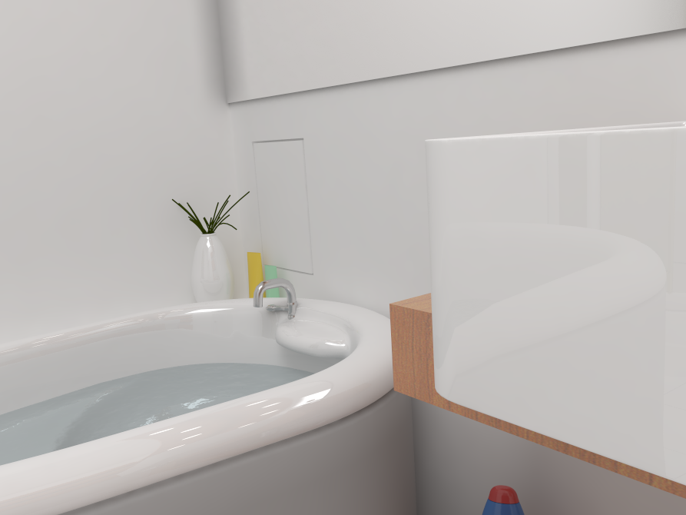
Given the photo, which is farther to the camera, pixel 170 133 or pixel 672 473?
pixel 170 133

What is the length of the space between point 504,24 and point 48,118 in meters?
1.07

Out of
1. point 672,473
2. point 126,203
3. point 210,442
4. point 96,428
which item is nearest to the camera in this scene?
point 672,473

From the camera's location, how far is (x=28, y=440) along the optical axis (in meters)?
1.23

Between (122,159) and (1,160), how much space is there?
0.28 metres

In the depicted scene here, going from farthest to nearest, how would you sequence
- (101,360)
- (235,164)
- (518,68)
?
(235,164) → (101,360) → (518,68)

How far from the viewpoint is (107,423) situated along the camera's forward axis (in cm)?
127

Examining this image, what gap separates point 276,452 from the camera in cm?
97

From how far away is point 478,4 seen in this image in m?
1.15

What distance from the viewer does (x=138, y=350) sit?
153 centimetres

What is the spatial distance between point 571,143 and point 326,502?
29.8 inches

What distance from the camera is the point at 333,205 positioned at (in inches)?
61.9

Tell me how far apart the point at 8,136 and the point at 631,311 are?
4.90ft

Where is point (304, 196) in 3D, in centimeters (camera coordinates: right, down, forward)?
(-9, -15, 166)

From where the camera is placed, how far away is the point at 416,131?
4.34ft

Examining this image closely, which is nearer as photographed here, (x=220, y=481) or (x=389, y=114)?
(x=220, y=481)

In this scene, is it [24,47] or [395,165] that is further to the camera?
[24,47]

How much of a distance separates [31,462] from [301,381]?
387 mm

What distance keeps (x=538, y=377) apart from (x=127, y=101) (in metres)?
1.47

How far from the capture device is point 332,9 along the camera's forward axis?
146 cm

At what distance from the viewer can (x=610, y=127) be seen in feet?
2.29

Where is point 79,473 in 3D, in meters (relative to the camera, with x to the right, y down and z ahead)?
(-0.32, 0.26, 0.83)

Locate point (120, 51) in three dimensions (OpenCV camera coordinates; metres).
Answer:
(-0.55, -0.50, 1.68)
